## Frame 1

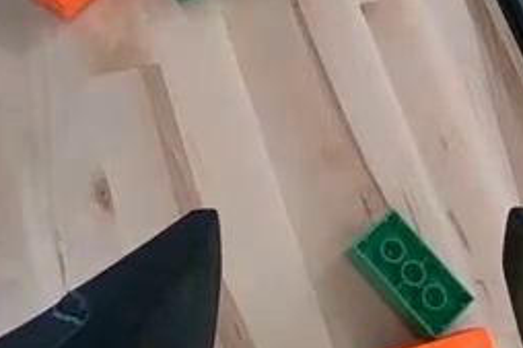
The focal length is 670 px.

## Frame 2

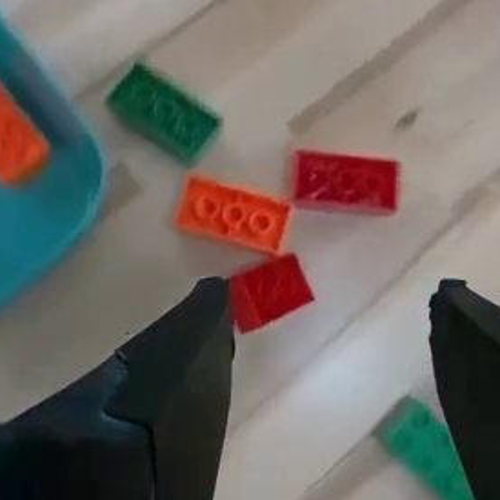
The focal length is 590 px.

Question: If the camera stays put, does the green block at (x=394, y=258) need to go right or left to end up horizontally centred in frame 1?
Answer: left

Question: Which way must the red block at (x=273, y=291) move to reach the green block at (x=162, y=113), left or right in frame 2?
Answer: left

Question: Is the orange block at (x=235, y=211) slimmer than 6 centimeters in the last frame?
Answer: Yes

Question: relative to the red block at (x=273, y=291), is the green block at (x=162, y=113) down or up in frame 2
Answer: up

